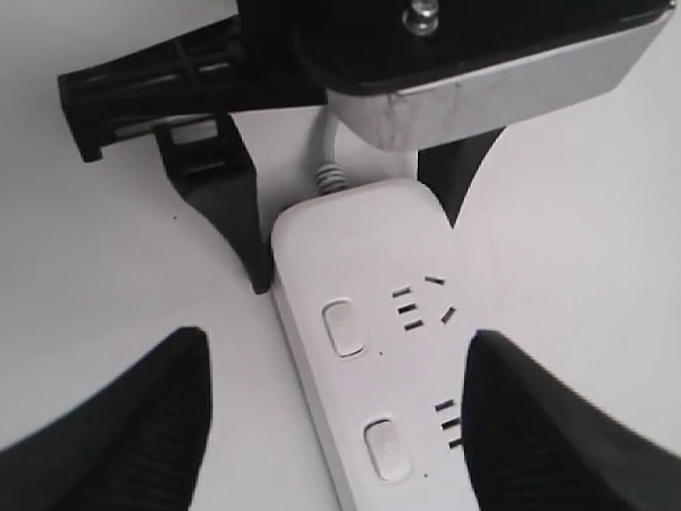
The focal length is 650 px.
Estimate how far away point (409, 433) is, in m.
0.22
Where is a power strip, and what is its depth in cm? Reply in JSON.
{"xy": [357, 256], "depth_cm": 23.8}
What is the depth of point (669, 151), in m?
0.32
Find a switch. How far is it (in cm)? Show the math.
Pixel: (388, 449)
Edges: (372, 457), (403, 445)
Apparent size = √((403 − 372)² + (457 − 445)²) = 33 px
Real size ≈ 1.1 cm
Depth = focal length × real size ÷ apparent size = 650 × 1.1 ÷ 33 = 21.7 cm
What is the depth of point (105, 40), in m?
0.28
